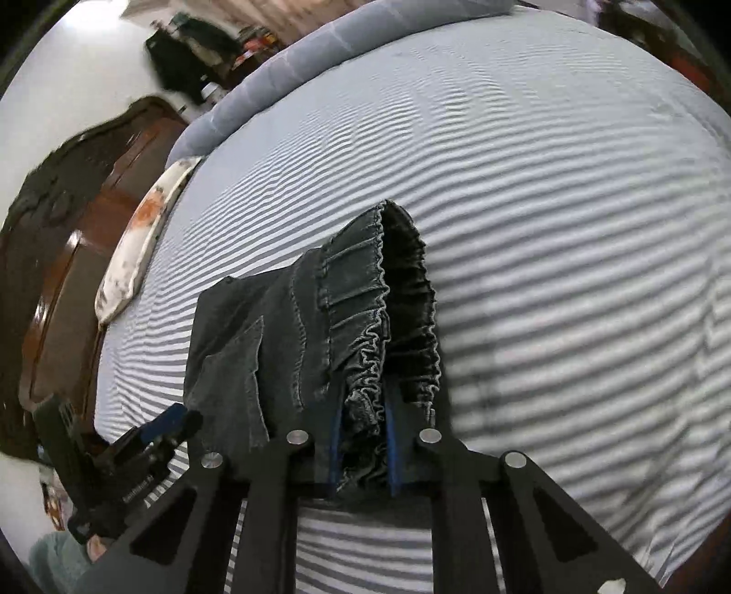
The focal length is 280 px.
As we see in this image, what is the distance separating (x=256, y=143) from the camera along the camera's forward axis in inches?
21.63

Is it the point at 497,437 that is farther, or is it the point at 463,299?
the point at 463,299

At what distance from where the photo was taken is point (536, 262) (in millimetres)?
157

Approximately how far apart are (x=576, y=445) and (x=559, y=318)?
0.076 metres

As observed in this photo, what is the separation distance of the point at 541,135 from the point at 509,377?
22.6 centimetres

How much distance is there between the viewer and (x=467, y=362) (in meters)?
0.160

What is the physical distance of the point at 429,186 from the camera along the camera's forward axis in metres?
0.227

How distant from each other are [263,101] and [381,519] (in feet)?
3.615

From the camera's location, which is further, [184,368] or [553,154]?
[184,368]

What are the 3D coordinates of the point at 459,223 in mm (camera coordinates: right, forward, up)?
(73, 198, 66)

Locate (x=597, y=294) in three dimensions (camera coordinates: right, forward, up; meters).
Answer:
(0.145, 0.129, 0.010)

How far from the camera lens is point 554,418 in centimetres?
12.0

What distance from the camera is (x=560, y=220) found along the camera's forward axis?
0.515ft

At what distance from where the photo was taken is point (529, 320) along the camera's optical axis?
148 millimetres

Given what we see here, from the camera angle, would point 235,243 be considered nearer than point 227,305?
No

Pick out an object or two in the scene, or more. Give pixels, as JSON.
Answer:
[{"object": "wooden headboard", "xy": [69, 274]}, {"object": "gathered elastic waistband", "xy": [366, 347]}]

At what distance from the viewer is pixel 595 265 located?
0.442 ft

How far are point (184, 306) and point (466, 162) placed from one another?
43.3 cm
